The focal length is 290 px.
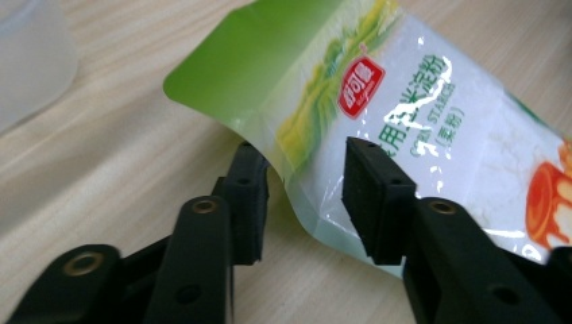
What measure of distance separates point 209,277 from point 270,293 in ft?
0.267

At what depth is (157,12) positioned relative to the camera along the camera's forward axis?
14.8cm

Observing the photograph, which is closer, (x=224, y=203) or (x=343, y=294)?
(x=224, y=203)

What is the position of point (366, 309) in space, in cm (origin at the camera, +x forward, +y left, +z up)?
(13.6, -3.7, -6.9)

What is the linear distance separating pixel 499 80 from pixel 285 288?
0.693 ft

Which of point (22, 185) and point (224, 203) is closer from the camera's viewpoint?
point (224, 203)

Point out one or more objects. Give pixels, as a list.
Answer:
- bag (405, 122)

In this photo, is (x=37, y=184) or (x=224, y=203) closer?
(x=224, y=203)

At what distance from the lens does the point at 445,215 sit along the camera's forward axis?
2.78 inches

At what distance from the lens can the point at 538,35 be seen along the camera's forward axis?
24.5 centimetres

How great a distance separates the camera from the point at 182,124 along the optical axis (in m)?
0.136

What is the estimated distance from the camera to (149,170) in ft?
0.413

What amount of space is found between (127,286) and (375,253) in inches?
2.47

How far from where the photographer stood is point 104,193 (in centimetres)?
11.9

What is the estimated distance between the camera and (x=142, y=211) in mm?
121

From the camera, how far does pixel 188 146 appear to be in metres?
0.134

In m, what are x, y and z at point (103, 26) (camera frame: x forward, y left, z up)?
(0.138, 0.087, 0.065)

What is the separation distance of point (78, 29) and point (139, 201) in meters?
0.086
